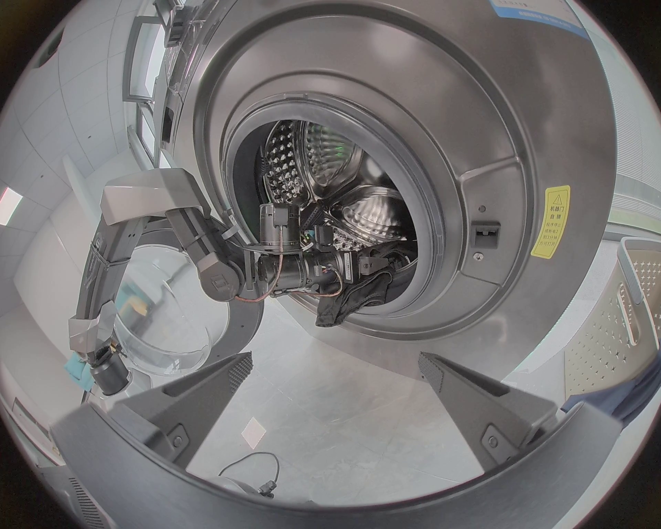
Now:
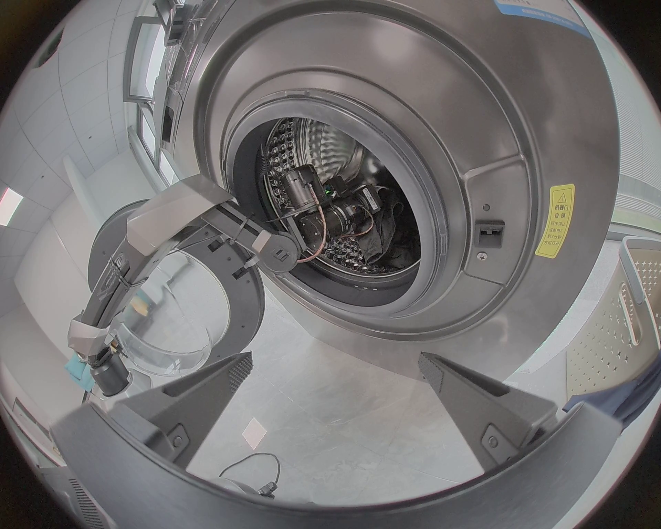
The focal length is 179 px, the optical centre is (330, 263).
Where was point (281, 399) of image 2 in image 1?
[280, 398]
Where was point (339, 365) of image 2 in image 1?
[338, 365]
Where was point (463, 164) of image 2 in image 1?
[460, 165]
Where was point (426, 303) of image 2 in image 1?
[424, 303]
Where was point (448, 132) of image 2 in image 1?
[444, 135]
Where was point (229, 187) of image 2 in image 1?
[228, 187]
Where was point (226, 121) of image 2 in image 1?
[226, 123]
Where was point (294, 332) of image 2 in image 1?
[294, 332]
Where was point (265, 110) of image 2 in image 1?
[264, 112]
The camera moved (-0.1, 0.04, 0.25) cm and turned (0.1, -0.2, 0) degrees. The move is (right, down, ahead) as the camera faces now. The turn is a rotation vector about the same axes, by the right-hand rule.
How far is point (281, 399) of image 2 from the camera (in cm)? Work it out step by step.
In image 1: (280, 398)
Lens distortion: too large to triangulate
Estimated depth ≈ 51.6 cm
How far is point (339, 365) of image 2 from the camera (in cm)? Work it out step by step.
In image 1: (338, 365)
Lens distortion: too large to triangulate
Estimated depth ≈ 54.4 cm
